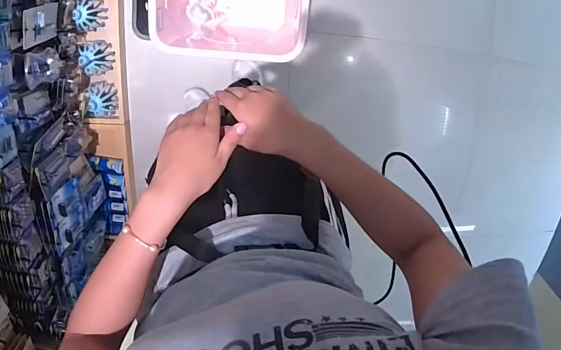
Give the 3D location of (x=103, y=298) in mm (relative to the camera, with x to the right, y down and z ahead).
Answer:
(-184, 140, 369)

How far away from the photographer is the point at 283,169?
0.570 meters

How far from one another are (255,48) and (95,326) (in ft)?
2.391

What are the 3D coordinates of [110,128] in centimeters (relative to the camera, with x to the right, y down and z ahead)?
(-60.8, -16.0, 127.4)

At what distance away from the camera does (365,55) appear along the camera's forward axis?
1.209 meters

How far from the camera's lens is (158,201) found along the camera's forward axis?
38.2 centimetres

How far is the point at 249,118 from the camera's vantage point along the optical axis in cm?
43.7

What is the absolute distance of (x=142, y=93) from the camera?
4.240 ft

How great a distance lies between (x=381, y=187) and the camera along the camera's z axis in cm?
39.7

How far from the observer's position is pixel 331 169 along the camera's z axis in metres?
0.402

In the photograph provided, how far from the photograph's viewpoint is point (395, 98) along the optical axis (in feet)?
4.104

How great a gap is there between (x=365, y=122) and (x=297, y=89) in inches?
10.31

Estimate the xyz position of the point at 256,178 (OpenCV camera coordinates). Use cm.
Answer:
(-3.5, 0.5, 57.3)

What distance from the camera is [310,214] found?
485 millimetres
